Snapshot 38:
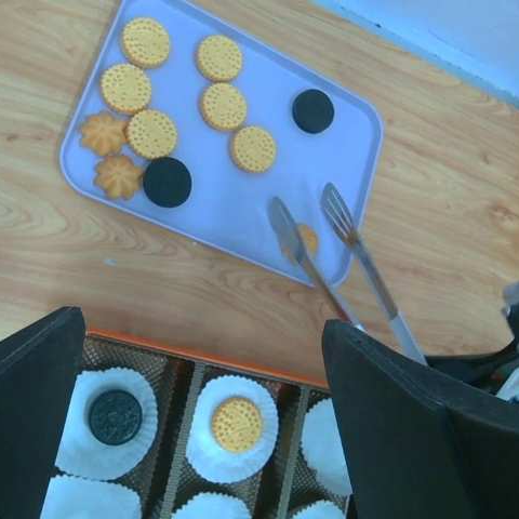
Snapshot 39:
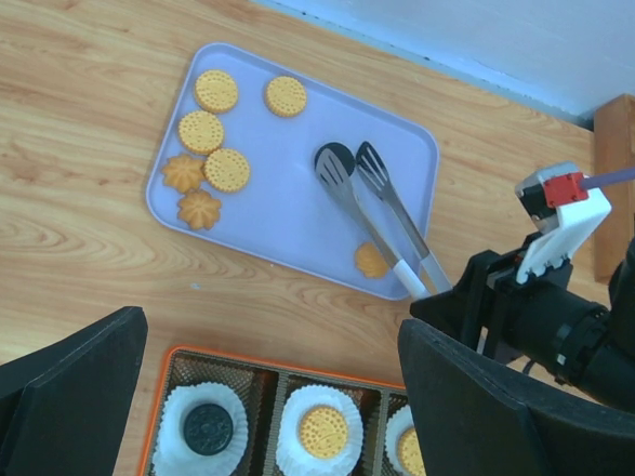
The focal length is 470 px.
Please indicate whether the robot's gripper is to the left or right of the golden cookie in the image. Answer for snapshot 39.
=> right
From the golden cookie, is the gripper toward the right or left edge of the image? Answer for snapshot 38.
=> right
